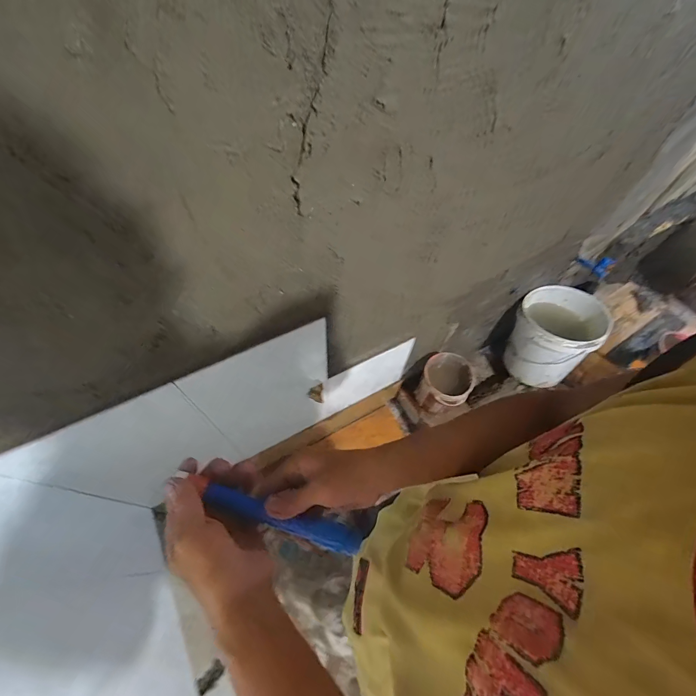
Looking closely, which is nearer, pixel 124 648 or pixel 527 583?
pixel 527 583

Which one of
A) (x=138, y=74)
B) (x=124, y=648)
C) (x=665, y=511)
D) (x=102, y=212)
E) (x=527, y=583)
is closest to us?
(x=665, y=511)

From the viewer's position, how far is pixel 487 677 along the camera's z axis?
19.3cm

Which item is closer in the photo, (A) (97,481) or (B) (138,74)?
(B) (138,74)

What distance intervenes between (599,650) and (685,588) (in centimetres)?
4.9

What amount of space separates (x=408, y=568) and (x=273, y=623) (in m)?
0.14

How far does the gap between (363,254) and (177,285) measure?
34.2cm

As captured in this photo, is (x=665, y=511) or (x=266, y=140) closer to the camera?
(x=665, y=511)

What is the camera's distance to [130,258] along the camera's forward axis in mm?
417

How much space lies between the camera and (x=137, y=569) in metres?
0.73

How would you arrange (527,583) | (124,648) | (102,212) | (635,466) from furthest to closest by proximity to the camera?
(124,648) → (102,212) → (527,583) → (635,466)

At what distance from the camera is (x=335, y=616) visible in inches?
45.25

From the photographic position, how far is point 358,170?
18.85 inches

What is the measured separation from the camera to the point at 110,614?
0.66 m

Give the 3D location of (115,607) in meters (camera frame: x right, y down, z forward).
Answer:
(-0.460, 0.512, 0.672)

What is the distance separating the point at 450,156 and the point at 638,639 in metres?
0.63

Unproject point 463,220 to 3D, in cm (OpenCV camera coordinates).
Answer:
(25.9, -28.7, 76.7)

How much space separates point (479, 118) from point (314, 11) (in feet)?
1.03

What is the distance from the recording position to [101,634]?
2.089 ft

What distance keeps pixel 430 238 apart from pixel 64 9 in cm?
60.0

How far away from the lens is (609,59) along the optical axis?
22.73 inches

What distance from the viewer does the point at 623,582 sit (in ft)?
0.56

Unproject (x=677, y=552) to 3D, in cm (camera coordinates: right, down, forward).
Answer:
(15.6, 9.7, 16.1)
